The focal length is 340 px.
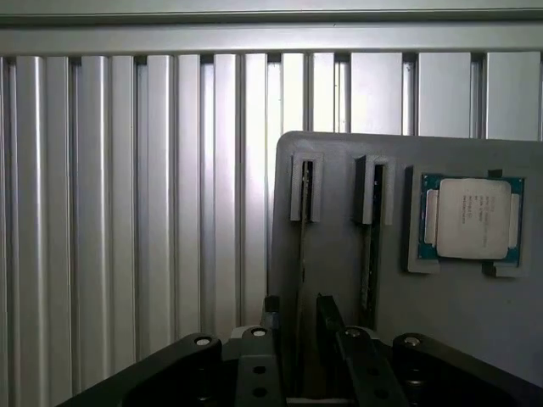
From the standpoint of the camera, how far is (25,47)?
200 millimetres

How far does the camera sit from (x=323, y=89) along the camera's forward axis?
0.640 feet

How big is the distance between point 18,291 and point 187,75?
0.167 metres

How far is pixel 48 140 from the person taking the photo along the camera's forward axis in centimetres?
20.0

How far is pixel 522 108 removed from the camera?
0.191 m

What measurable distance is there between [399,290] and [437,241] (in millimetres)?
36

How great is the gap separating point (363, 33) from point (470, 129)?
8.4cm

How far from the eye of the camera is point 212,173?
0.652 ft

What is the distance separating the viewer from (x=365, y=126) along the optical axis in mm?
194

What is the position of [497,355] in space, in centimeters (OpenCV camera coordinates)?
(12.9, 8.5, 18.8)

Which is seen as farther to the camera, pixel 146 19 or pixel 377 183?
pixel 146 19

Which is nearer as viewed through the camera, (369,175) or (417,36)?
(369,175)

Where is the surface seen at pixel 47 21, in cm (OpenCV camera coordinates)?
(-13.5, -11.2, 20.0)

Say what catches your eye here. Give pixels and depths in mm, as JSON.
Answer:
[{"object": "ram", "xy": [303, 246], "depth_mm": 182}, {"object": "grey holder tray", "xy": [458, 331], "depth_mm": 188}]

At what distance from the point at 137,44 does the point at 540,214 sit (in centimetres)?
25.3

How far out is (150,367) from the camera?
85 millimetres

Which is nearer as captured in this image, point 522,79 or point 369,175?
point 369,175

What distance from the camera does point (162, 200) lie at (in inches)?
7.81
